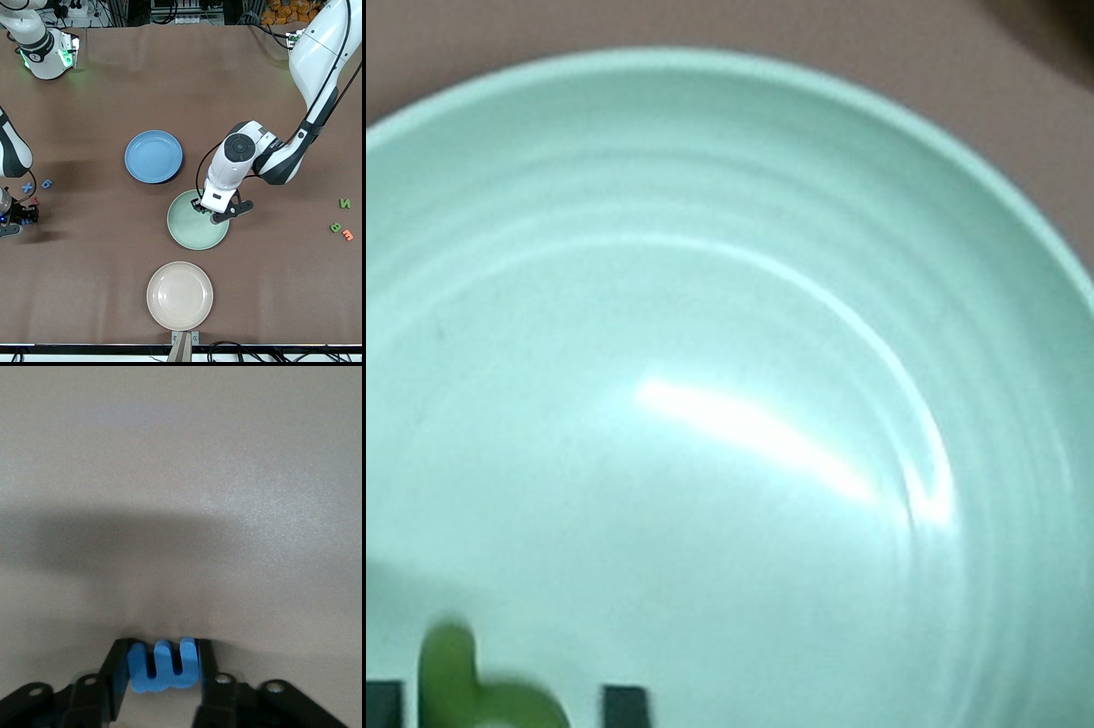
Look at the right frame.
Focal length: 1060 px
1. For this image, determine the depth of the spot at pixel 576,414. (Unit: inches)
7.7 inches.
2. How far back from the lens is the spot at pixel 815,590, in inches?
8.4 inches.
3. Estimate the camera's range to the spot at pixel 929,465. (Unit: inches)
8.6 inches.
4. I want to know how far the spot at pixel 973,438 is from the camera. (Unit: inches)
8.6 inches.
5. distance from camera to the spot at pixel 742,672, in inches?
8.2 inches.
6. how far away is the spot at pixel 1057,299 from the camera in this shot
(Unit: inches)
8.3 inches.
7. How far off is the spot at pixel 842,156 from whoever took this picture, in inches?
7.8 inches.
